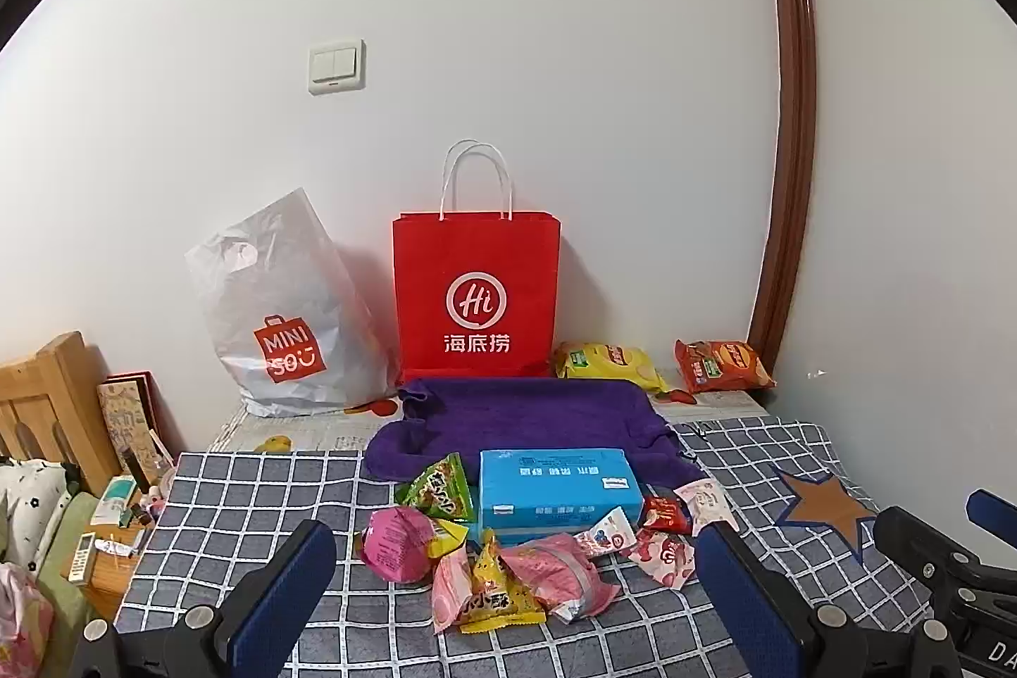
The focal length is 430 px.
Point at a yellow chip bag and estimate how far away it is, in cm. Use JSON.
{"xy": [577, 360], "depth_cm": 68.3}
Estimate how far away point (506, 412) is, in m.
0.62
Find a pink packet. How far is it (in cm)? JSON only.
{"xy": [396, 535], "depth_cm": 33.2}
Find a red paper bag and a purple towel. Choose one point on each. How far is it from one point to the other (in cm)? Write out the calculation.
Red paper bag: pixel (475, 278), depth ≈ 57.3 cm
Purple towel: pixel (447, 415), depth ≈ 60.4 cm
Gap across the image ≈ 19.1 cm
Depth gap = 60.4 − 57.3 = 3.1 cm
Distance = √(gap across the image² + depth gap²) = √(19.1² + 3.1²) = 19.3 cm
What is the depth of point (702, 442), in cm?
56.1
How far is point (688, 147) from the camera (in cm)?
60.3
